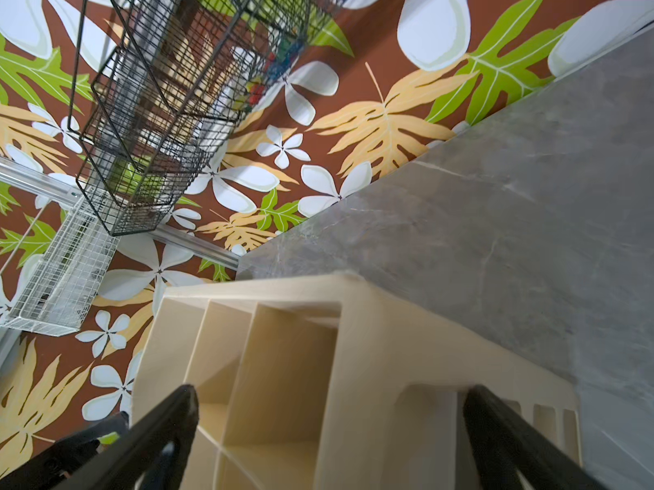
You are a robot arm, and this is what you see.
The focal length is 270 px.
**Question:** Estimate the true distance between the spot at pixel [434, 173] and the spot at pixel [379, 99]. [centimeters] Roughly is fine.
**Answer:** That's roughly 14 centimeters.

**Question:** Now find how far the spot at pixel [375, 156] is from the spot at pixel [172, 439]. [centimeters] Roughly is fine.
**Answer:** Somewhere around 49 centimeters.

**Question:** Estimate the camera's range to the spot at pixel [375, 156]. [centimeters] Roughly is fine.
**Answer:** Somewhere near 51 centimeters.

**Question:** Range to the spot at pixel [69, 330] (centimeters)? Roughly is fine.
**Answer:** I'd say 52 centimeters.

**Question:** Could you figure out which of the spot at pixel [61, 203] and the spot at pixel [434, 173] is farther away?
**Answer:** Looks like the spot at pixel [61, 203].

